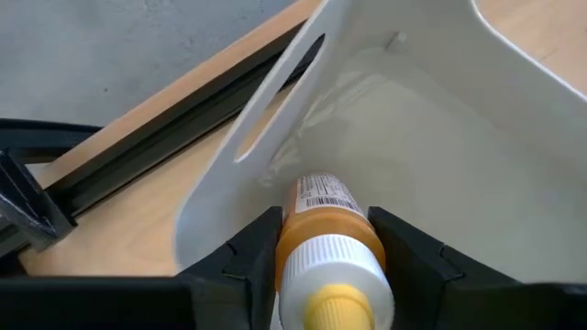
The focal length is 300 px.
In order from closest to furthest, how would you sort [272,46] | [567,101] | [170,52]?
[567,101]
[272,46]
[170,52]

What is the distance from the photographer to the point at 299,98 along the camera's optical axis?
0.444 ft

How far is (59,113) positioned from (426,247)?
1.330 m

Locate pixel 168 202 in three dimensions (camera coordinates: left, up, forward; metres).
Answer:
(0.078, -0.021, 0.181)

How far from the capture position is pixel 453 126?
16.2cm

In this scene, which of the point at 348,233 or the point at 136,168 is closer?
the point at 348,233

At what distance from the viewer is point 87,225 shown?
7.29 inches

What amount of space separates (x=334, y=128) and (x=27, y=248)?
0.679 feet

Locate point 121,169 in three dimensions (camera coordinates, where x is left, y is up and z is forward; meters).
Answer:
(0.099, -0.001, 0.168)

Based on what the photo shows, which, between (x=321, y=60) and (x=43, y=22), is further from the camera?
(x=43, y=22)

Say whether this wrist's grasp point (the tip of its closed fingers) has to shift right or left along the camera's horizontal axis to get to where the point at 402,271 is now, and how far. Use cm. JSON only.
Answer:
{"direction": "right", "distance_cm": 1.7}

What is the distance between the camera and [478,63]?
0.414ft

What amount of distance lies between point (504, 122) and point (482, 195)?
0.136 ft

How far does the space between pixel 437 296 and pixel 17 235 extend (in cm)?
21.9

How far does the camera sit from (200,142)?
0.177 m

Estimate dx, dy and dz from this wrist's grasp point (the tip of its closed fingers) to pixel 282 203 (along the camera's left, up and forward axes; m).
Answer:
(0.018, -0.001, 0.064)

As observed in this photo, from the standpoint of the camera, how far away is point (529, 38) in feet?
0.525

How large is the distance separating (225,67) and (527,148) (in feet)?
0.557

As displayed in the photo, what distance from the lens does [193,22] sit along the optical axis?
99.2 cm

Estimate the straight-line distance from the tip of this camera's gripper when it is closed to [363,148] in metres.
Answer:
0.071

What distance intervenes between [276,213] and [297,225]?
0.049 feet

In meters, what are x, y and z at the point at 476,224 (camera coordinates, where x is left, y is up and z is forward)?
(-0.101, -0.032, 0.166)

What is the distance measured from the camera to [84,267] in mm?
187

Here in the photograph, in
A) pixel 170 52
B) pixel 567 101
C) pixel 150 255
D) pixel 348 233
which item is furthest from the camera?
pixel 170 52

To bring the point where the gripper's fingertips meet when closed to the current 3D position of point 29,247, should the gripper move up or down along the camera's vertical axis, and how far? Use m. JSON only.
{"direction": "down", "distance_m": 0.032}

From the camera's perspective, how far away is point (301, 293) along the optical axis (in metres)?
0.065

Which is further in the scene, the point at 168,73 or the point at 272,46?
the point at 168,73
